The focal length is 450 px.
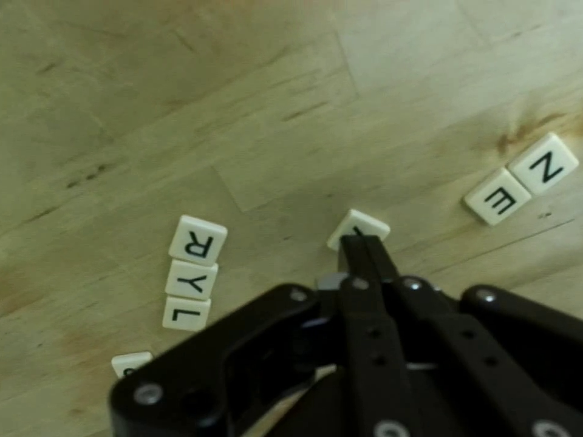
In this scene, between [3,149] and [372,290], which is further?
[3,149]

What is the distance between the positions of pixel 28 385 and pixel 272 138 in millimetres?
177

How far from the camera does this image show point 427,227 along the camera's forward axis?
0.183 meters

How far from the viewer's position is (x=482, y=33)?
0.463 feet

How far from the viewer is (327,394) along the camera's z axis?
0.088m

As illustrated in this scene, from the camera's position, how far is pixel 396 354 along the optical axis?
91mm

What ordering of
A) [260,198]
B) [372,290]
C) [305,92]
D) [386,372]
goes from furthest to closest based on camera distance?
[260,198], [305,92], [372,290], [386,372]

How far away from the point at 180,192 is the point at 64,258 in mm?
57

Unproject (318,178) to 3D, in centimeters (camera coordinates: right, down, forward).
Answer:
(1.0, -1.5, 16.5)

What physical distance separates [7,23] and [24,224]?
0.073 metres

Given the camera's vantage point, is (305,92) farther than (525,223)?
No

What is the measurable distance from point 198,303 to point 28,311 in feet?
0.243

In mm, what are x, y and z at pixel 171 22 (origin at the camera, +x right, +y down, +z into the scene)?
(-35, -58, 130)

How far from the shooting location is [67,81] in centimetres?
13.6

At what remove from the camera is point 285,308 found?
0.373ft

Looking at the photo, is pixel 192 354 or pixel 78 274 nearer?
pixel 192 354

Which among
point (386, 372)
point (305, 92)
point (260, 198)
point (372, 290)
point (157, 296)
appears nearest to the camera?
point (386, 372)

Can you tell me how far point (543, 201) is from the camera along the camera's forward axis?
18.1 cm

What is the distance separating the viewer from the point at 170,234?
17.3cm

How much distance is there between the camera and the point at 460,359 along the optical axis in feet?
0.295

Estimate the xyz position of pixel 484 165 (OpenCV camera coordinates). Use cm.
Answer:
(7.2, -2.0, 16.9)

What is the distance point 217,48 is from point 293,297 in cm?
7.9

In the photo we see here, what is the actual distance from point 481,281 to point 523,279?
19 mm
